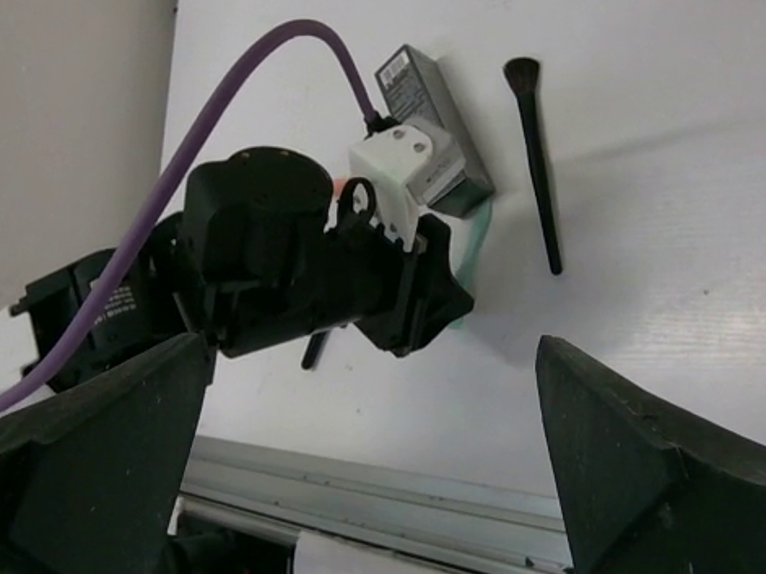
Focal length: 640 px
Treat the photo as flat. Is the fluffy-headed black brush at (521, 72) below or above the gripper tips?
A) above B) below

A) above

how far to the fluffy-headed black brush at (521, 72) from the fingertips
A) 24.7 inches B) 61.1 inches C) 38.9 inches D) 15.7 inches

D) 15.7 inches

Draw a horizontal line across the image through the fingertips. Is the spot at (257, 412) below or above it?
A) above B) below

B) below

